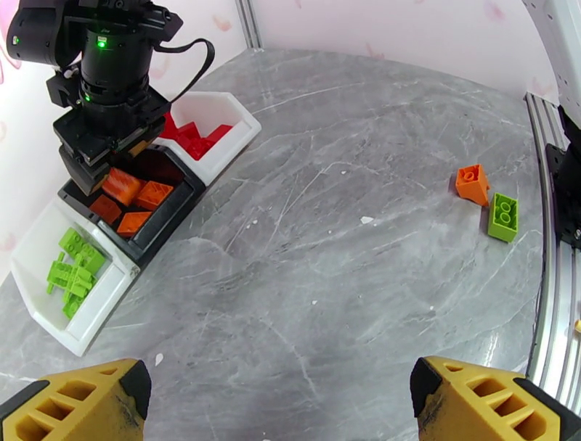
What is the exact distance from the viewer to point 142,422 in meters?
0.080

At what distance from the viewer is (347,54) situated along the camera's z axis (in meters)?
0.589

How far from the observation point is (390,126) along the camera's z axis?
15.60 inches

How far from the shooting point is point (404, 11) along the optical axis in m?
0.477

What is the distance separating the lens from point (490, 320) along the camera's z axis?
0.707 feet

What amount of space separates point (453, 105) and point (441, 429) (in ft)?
1.632

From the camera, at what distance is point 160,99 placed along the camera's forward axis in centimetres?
24.5

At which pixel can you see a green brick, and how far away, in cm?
(503,217), 25.5 cm

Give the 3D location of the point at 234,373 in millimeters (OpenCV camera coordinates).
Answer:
(-41, 123, 237)

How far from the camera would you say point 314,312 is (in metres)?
0.259

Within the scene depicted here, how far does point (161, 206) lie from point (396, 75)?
1.574ft

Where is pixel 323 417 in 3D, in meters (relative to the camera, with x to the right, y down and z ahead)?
(0.032, 0.146, 0.202)

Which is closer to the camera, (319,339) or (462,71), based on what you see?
(319,339)

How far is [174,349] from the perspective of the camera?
25.8cm

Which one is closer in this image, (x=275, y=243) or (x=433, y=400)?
(x=433, y=400)

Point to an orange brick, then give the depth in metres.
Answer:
(473, 182), 0.279 metres

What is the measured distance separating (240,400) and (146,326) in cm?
12.6

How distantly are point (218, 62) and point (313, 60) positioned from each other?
0.263 meters

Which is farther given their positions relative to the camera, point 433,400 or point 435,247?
point 435,247
